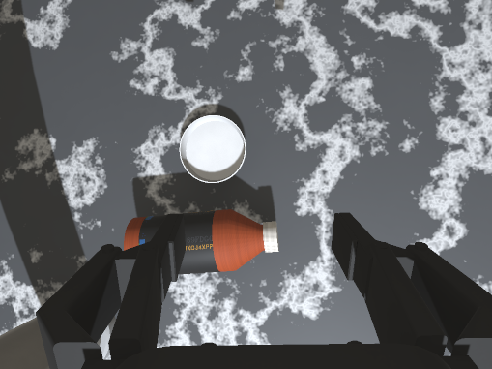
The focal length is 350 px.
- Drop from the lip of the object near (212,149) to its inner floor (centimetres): 1.2 cm
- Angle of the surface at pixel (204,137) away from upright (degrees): 90°
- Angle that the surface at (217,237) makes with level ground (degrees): 12°
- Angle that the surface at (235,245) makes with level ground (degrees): 32°
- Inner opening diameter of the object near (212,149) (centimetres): 7.0 cm
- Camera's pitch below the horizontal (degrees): 83°
